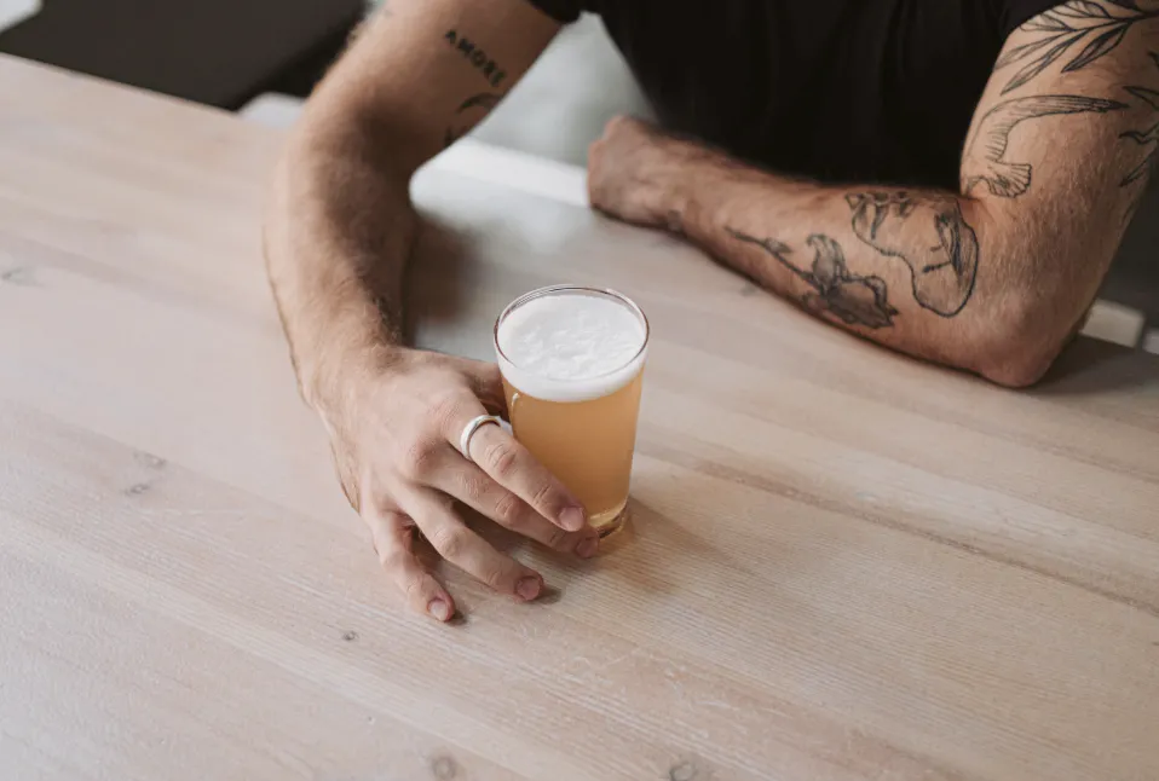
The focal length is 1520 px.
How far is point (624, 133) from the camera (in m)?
1.094
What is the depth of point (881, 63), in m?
1.069
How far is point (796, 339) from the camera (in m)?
0.940
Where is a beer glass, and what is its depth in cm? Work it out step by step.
Pixel: (577, 389)
Edge pixels: (558, 285), (606, 534)
Apparent span = sqrt((606 - 558)**2 + (534 - 285)**2) = 254 px
Real span ~ 13.0 cm
Depth = focal length * real span / apparent span = 1520 * 13.0 / 254 = 77.8 cm
